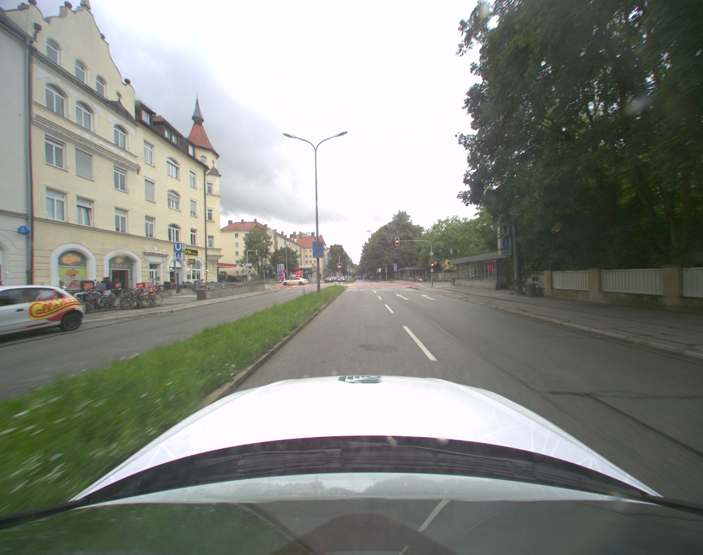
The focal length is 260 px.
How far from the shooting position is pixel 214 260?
34446mm

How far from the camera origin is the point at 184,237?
29644 millimetres

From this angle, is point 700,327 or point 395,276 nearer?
point 700,327

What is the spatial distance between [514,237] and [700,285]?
9040 mm

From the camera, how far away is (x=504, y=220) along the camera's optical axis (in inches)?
535

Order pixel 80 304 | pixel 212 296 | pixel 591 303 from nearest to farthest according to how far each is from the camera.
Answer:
pixel 80 304, pixel 591 303, pixel 212 296

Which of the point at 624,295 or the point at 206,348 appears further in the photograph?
the point at 624,295

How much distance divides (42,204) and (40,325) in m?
14.2

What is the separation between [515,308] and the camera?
11407 millimetres

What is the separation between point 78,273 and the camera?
61.0 ft

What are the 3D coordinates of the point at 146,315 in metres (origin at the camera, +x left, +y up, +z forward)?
(9.88, -1.85, 12.37)

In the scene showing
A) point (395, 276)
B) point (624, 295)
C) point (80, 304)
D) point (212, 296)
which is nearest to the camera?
point (80, 304)

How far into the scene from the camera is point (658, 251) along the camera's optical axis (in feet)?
32.0

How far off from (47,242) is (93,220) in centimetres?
366

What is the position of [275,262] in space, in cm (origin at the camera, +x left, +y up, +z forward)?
(2373, 383, 7680)

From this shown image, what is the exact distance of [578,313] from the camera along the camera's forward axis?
30.6ft

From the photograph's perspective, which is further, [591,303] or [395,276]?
[395,276]

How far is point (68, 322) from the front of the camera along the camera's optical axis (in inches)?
348

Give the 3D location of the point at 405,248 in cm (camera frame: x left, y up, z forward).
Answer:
(-1315, 716, 7025)

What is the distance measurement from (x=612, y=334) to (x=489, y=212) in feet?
25.5

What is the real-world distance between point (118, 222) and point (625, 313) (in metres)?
33.8

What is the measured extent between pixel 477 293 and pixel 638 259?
9.70 meters

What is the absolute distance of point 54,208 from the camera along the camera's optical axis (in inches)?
678
